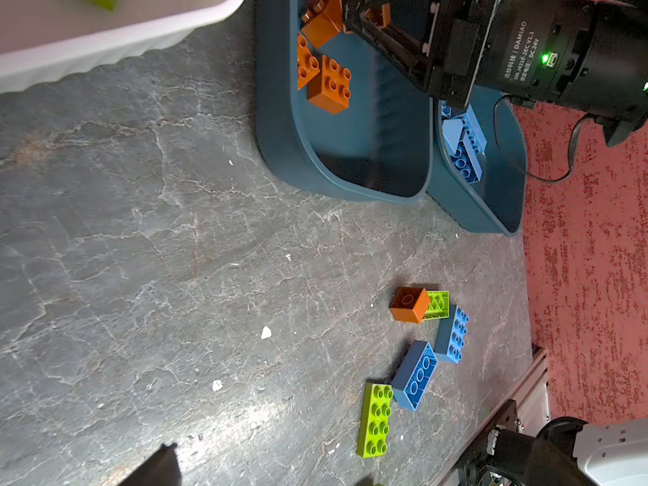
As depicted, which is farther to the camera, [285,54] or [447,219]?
[447,219]

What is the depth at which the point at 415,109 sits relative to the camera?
341 millimetres

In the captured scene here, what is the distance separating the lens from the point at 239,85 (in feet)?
0.906

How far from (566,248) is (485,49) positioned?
62.3cm

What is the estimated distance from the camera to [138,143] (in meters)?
0.228

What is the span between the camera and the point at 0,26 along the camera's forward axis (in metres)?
0.189

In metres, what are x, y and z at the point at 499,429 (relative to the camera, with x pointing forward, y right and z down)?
(0.504, 0.269, 0.266)

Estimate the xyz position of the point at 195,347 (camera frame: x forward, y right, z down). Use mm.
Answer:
(240, -84, 65)

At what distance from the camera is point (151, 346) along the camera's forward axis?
0.730 feet

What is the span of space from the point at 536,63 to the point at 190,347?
0.274 meters

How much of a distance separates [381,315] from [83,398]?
25.7cm

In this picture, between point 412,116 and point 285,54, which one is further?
point 412,116

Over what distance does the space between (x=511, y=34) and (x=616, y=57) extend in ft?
0.193

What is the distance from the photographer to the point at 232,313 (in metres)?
0.259

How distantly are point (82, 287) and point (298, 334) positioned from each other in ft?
0.498

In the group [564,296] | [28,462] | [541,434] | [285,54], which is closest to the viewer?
[28,462]

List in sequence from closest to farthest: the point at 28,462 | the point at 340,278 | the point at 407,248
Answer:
1. the point at 28,462
2. the point at 340,278
3. the point at 407,248

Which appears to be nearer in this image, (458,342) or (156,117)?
(156,117)

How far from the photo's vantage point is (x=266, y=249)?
0.925ft

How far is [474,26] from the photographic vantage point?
0.200 m

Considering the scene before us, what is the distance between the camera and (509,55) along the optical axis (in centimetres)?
21.3

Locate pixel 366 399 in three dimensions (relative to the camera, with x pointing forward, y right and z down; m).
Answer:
(0.341, 0.043, 0.145)

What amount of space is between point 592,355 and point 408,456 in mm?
530
